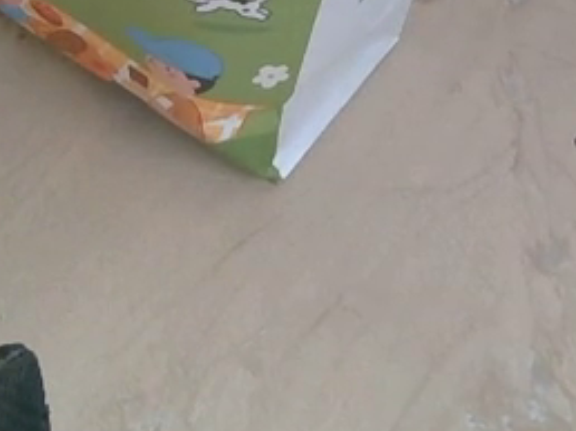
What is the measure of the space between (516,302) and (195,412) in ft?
0.47

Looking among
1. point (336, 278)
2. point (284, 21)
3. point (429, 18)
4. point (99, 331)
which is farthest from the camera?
point (429, 18)

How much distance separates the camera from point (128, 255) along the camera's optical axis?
34.9cm

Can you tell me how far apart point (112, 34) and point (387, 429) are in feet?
0.59

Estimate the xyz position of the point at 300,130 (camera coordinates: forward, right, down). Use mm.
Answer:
(373, 5, -37)

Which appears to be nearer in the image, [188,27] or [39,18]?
[188,27]

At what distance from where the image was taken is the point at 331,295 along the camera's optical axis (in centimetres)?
36.0

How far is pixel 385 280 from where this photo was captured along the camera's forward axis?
0.37 m

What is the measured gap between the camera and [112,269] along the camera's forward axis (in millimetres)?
346

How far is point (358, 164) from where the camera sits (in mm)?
393

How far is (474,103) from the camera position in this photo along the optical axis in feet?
1.40

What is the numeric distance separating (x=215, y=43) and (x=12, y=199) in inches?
4.49

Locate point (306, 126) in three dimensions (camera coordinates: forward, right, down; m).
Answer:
(0.377, 0.008, -0.039)

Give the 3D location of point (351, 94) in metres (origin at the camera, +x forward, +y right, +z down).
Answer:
(0.406, 0.030, -0.057)

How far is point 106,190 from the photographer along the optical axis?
14.17 inches

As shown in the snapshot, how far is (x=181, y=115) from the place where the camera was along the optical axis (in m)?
0.34

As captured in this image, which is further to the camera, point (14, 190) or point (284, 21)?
point (14, 190)

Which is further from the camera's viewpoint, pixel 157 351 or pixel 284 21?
pixel 157 351

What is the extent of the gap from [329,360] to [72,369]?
0.314ft

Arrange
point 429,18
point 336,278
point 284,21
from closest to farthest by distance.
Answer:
point 284,21, point 336,278, point 429,18

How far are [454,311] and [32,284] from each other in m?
0.17

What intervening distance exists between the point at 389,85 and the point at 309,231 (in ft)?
0.30

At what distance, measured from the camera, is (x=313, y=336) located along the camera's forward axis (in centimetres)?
35.1
